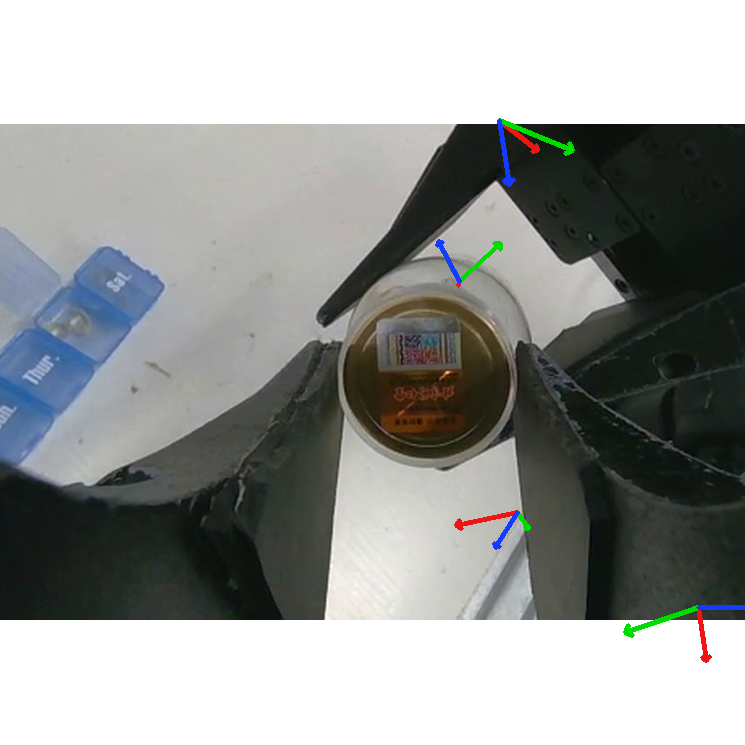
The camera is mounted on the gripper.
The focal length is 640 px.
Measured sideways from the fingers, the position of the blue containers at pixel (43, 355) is 18.7 centimetres left.
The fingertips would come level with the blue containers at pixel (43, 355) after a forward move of 8.0 centimetres.
